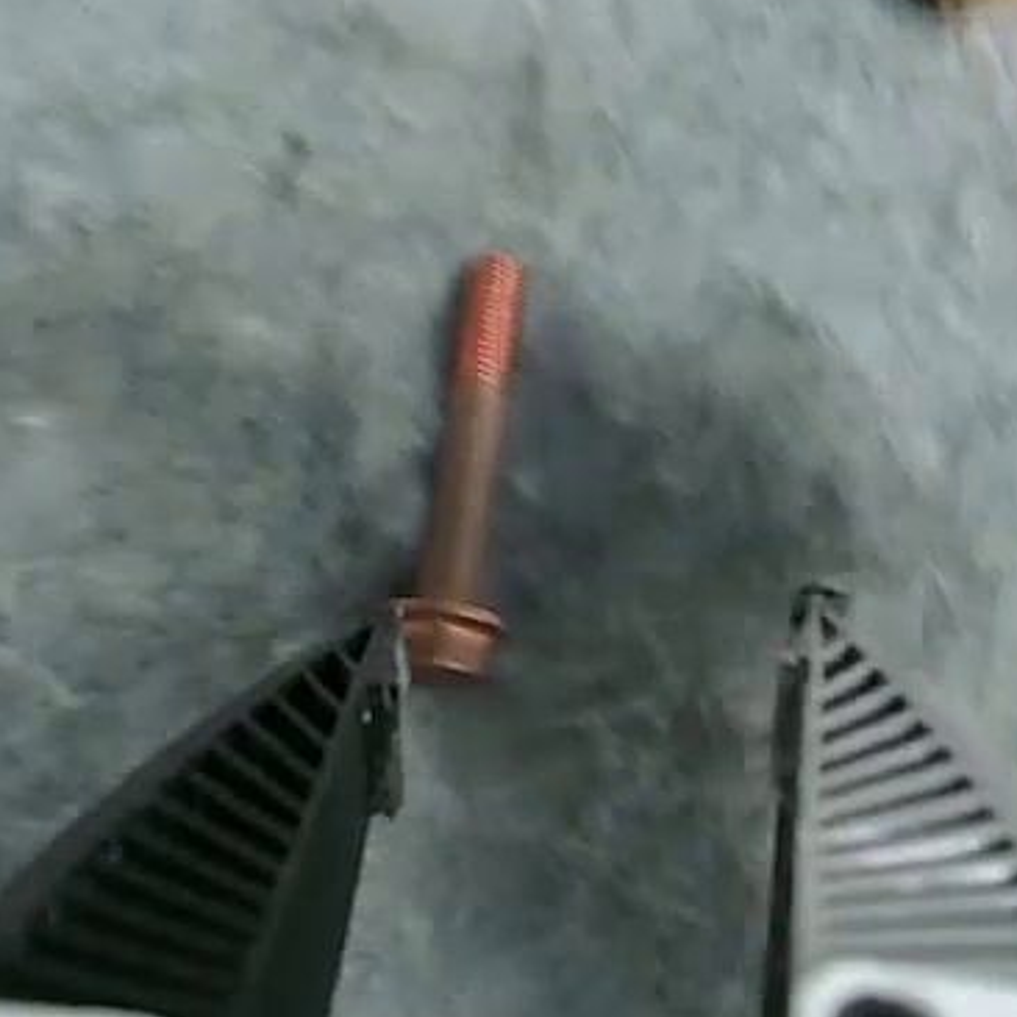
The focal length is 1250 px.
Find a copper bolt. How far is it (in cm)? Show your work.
Location: (465, 448)
Edge pixels: (451, 676), (481, 257)
Span in pixels = √((481 - 451)² + (676 - 257)²) = 420 px
Physical span ≈ 7.6 cm
Distance from the camera = focal length · physical span / span in pixels = 1250 · 7.6 / 420 = 22.6 cm
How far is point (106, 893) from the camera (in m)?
0.092
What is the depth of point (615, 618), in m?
0.211
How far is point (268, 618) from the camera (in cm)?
20.4
